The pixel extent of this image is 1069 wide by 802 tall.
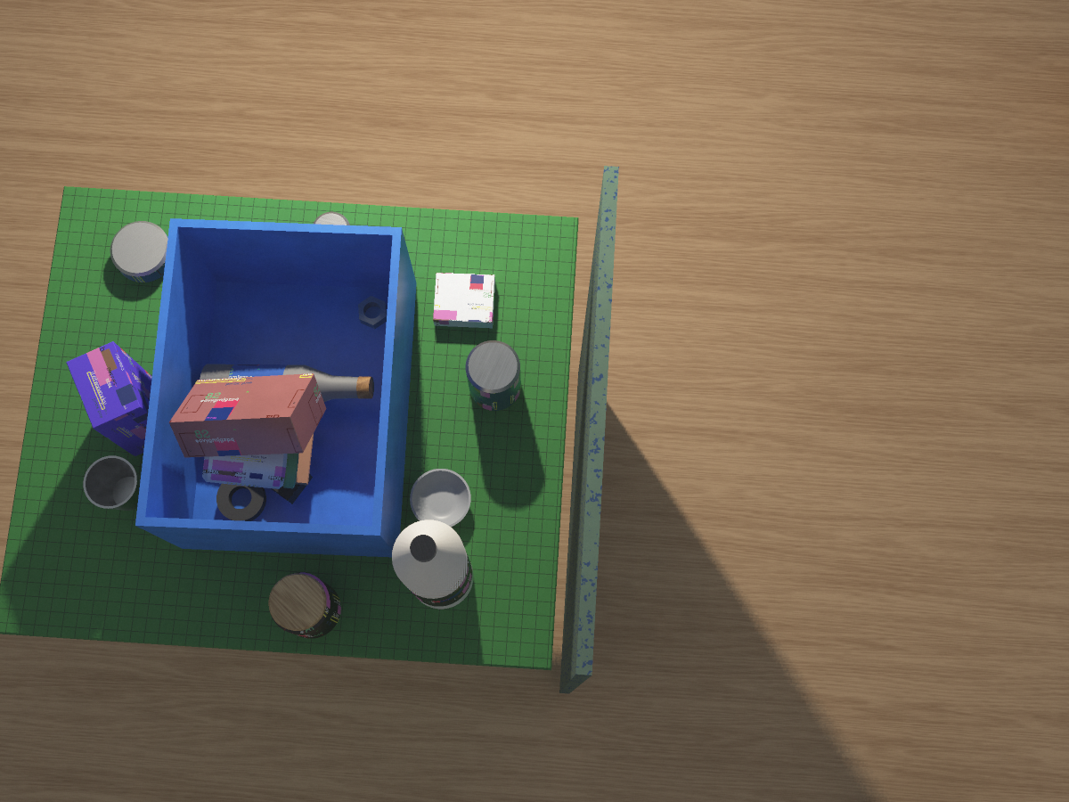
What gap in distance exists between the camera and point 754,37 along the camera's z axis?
3.016 meters

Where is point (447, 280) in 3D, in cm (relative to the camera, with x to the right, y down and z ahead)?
(-12.4, -17.3, 188.0)

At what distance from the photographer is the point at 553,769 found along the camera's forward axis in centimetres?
263.1

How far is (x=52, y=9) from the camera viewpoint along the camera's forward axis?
9.951ft

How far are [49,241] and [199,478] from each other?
1.304 m

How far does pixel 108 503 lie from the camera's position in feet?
5.874

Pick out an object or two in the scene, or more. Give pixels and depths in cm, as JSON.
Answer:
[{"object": "nut", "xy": [368, 305], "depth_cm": 188.4}, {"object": "jar", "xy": [253, 470], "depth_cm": 170.6}]

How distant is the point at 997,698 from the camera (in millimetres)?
2664

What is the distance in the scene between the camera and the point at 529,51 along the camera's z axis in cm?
300.8

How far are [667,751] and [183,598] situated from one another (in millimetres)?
1206

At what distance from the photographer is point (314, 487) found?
6.015 feet

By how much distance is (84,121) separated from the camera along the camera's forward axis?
2.966m

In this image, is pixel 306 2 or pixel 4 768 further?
pixel 306 2

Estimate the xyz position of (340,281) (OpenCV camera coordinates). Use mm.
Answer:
(-278, -172, 1880)

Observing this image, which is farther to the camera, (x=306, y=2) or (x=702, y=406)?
(x=306, y=2)

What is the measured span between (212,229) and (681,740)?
58.71 inches

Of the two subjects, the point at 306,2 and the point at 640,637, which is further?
the point at 306,2

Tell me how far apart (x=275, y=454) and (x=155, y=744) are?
125.5 centimetres
